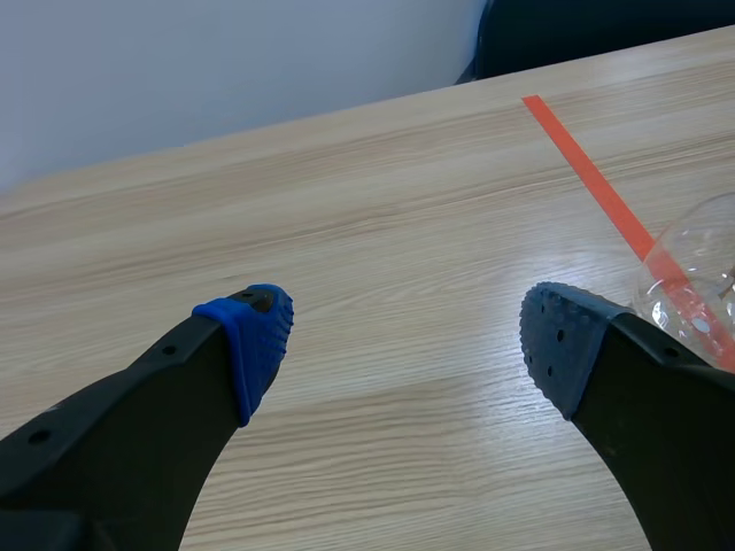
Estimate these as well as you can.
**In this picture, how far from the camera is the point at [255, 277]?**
Approximately 40.2 cm.

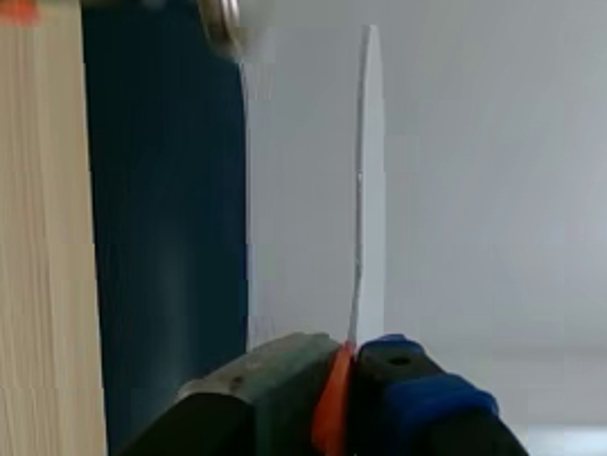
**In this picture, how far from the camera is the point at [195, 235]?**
Approximately 60.2 cm.

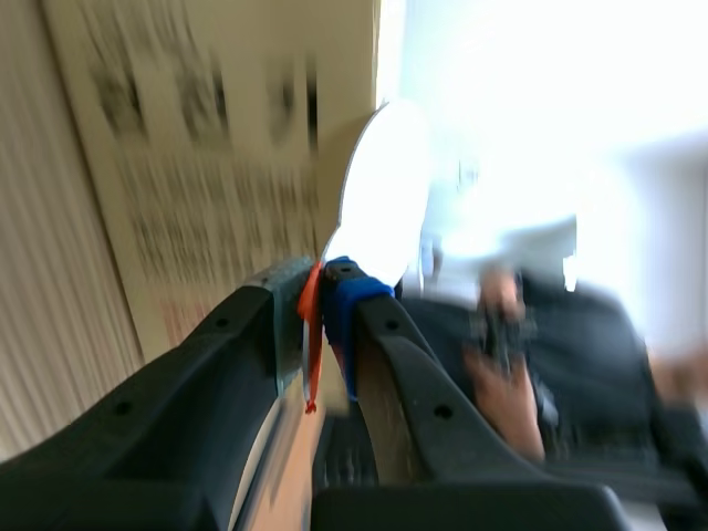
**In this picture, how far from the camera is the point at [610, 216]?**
Approximately 251.5 cm.

